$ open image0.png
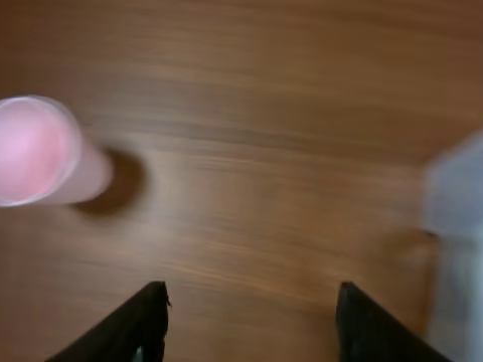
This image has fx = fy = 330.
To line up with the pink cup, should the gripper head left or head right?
left
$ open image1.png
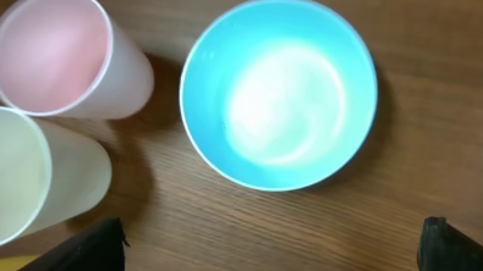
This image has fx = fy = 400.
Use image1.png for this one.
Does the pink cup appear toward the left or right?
left
